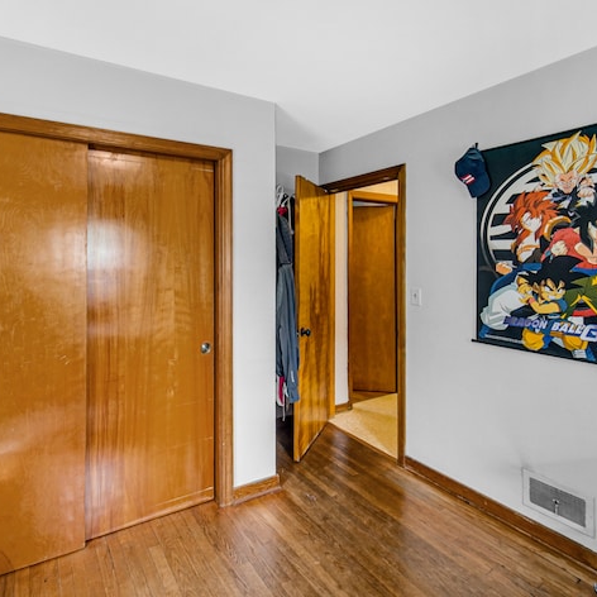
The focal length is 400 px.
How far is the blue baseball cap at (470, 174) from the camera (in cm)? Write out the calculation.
Edge pixels: (463, 154), (486, 193)
Real size ≈ 24.9 cm
Size in the image = √((486 - 463)² + (193 - 154)²) = 45 px
Distance = focal length · real size / size in the image = 400 · 24.9 / 45 = 221.3 cm
